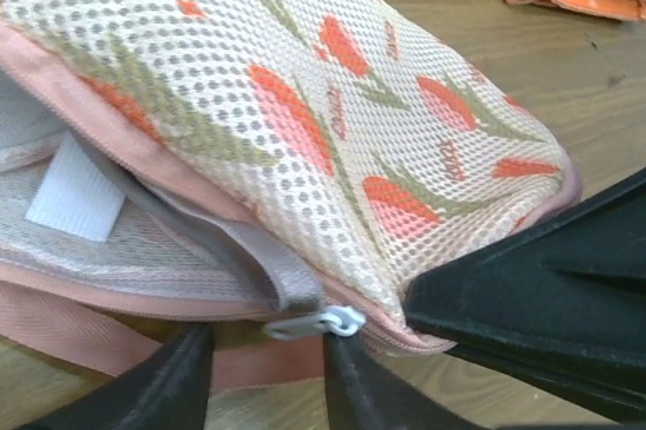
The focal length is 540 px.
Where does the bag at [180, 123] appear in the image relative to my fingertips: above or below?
Above.
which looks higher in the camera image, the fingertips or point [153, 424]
The fingertips.
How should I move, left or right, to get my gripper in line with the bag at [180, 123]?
Left.
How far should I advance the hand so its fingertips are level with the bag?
Around 0.014 meters.
